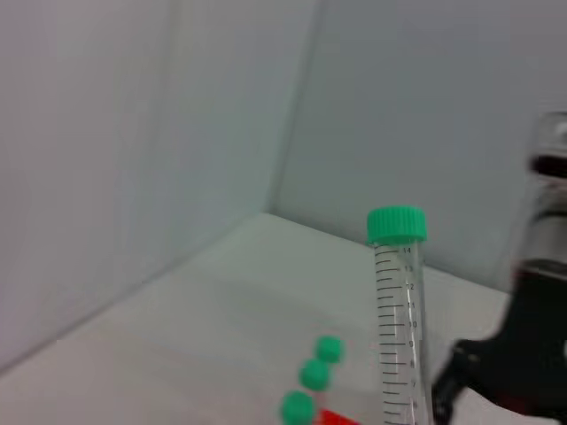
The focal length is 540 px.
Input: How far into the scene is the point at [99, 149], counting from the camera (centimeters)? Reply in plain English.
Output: Its depth is about 47.9 cm.
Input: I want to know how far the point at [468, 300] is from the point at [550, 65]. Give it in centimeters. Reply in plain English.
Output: My estimate is 34.6 cm.
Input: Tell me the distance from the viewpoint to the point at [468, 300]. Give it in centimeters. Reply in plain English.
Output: Looks like 79.4 cm.
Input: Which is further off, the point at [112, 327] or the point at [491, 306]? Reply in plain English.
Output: The point at [491, 306] is the more distant one.
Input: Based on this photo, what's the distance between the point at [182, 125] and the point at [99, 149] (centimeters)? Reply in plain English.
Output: approx 12.9 cm
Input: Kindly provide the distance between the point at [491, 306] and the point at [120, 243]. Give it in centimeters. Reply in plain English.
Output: Roughly 53.6 cm.
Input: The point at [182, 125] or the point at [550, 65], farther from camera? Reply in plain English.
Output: Probably the point at [550, 65].
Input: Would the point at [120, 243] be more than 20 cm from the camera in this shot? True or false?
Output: true
